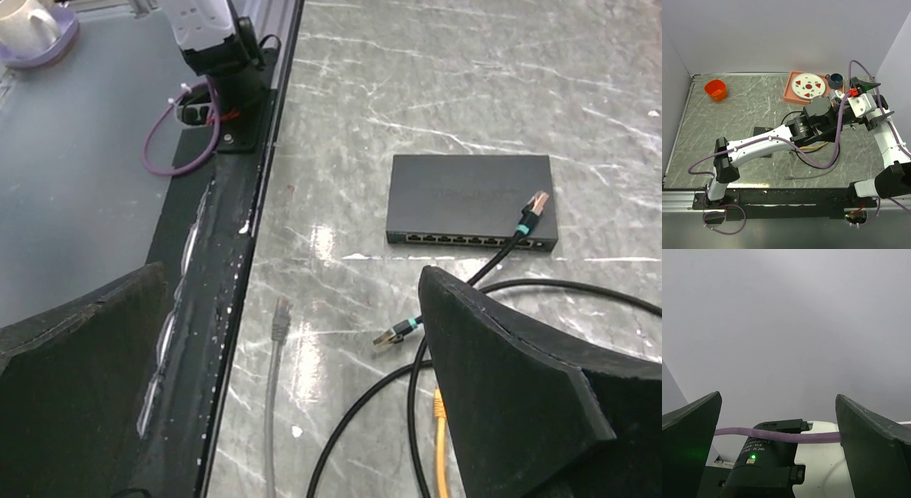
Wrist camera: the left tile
forward gap from the gripper tips along the approach axis to the flat black switch located at (468, 195) (centimetres): 23.0
required lateral move for the flat black switch located at (468, 195): right
